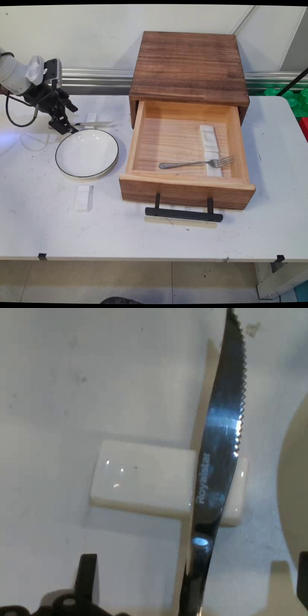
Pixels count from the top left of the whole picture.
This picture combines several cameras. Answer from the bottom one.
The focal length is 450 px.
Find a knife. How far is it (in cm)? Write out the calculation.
Location: (219, 469)
Endpoints: (197, 471), (233, 476)
Size in pixels = √((233 − 197)² + (476 − 471)²) = 36 px
Physical size ≈ 1.6 cm
Distance = focal length × physical size ÷ size in pixels = 450 × 1.6 ÷ 36 = 20.0 cm
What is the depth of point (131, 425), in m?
0.240
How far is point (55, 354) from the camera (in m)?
0.255
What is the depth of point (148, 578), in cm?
22.3
